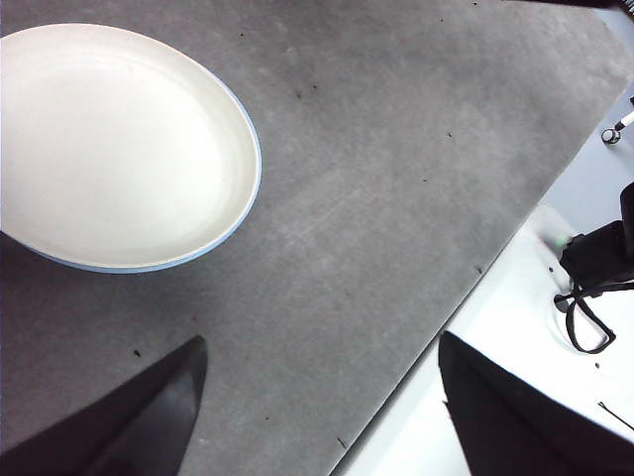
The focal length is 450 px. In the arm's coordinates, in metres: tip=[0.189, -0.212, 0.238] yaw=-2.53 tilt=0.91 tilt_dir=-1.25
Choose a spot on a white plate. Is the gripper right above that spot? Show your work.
White plate: at (133, 163)
Where the gripper would land: (214, 429)
Error right in the image ~ -0.084 m
Error up in the image ~ 0.181 m
Image right, in the arm's axes = (cos(yaw), sin(yaw)) = (cos(-2.53), sin(-2.53)) = (-0.819, -0.574)
Image up, in the arm's axes = (-sin(yaw), cos(yaw)) = (0.574, -0.819)
Move = error right * image right + error up * image up = -0.084 * (-0.819, -0.574) + 0.181 * (0.574, -0.819) = (0.173, -0.100) m
Goal = tip + move = (0.189, -0.212) + (0.173, -0.100) = (0.362, -0.312) m
Length of the move = sqrt(0.173**2 + (-0.100)**2) = 0.200 m
Lined up (within 0.02 m)? 0.200 >= 0.02, so no
